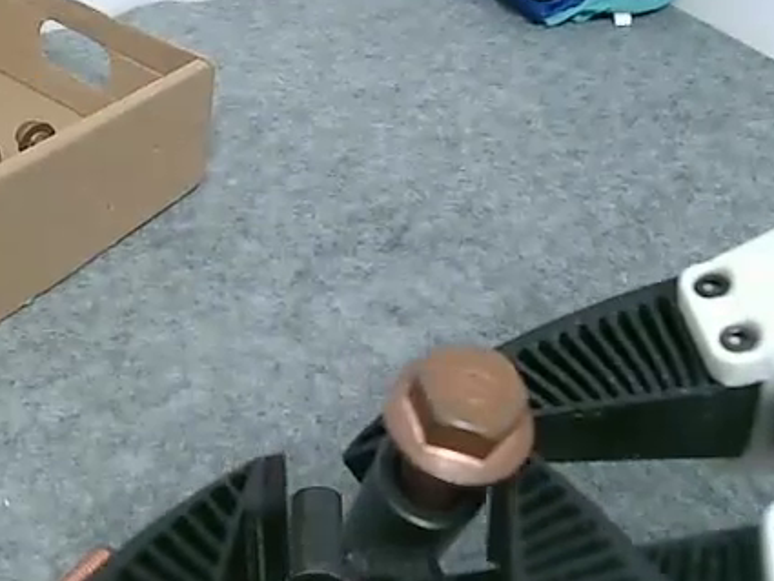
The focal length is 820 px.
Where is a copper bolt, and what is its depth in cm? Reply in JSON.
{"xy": [459, 421], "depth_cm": 11.1}
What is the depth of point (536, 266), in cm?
41.9
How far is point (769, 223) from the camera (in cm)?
47.8
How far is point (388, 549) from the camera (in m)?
0.134
